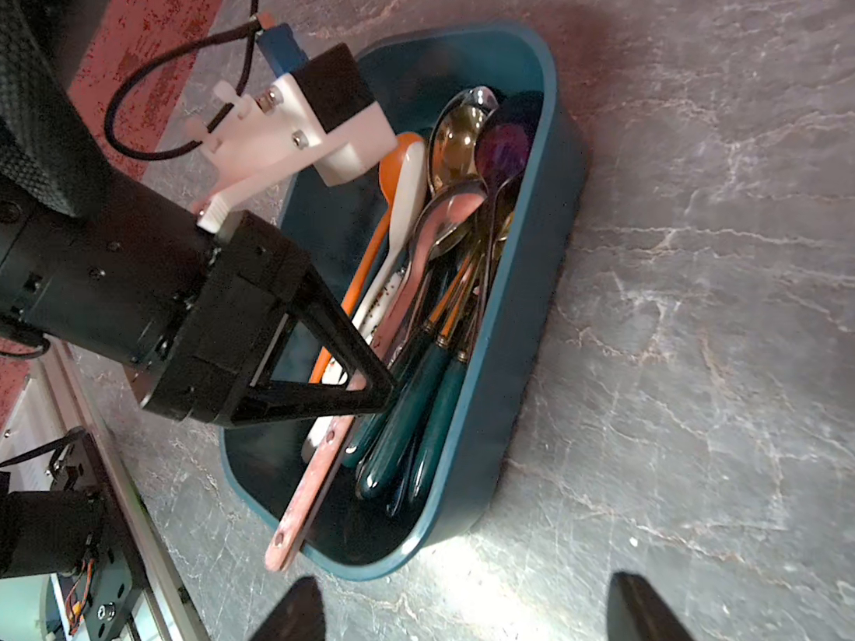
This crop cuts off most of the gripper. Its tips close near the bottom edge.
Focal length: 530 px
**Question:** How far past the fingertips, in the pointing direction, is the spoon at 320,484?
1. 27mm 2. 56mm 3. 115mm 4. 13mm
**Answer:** 3

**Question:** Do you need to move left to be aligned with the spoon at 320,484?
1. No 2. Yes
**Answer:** 2

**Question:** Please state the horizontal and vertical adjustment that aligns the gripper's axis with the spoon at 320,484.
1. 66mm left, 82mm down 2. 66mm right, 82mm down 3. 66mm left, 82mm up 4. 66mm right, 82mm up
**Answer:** 1

